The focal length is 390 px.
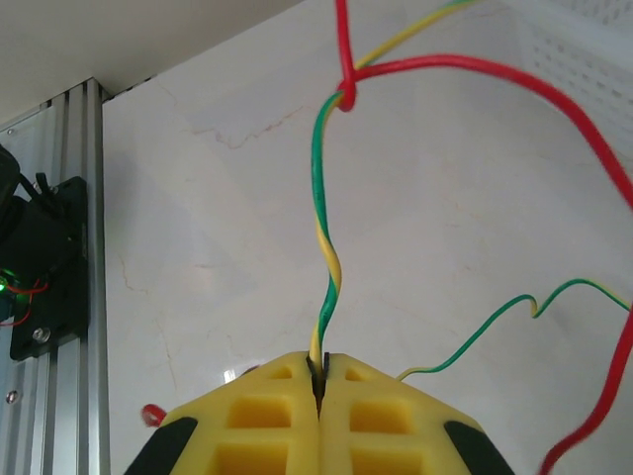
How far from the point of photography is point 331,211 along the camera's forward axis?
1.050 ft

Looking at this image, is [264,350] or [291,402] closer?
[291,402]

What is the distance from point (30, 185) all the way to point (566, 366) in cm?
44.9

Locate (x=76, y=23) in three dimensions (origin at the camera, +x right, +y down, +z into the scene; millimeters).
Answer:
(-309, -279, 500)

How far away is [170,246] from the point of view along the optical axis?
1.155ft

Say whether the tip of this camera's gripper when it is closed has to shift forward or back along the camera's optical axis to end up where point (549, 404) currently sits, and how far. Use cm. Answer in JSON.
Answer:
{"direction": "forward", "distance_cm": 11.8}

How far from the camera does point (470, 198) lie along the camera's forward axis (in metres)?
0.29

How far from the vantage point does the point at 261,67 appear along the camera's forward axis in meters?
0.45

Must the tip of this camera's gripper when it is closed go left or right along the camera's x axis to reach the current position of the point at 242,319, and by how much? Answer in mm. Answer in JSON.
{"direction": "left", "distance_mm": 55}

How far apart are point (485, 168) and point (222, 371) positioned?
24.8 cm

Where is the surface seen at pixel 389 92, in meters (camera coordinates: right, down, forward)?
(0.071, -0.139, 0.371)

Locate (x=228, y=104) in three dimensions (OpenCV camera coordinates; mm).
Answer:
(-96, -150, 436)

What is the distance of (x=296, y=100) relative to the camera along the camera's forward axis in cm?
40.5

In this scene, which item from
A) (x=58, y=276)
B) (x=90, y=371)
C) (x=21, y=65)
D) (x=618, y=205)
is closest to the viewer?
(x=618, y=205)

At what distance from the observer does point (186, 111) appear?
45.4 cm

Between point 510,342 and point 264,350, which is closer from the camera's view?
point 510,342

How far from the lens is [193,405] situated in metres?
0.07

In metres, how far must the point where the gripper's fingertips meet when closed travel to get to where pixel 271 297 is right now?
0.20

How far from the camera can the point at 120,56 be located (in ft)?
1.80

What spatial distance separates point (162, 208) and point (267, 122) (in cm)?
13.7

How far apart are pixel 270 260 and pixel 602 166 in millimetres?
250

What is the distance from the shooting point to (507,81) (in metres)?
0.33

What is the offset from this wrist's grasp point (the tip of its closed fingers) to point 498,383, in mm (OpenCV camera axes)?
(106, 51, 130)

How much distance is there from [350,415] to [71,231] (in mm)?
398

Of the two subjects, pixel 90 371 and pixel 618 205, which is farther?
pixel 90 371

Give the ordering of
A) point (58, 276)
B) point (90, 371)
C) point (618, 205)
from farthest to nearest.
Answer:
point (58, 276), point (90, 371), point (618, 205)

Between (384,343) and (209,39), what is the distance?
1.709 feet
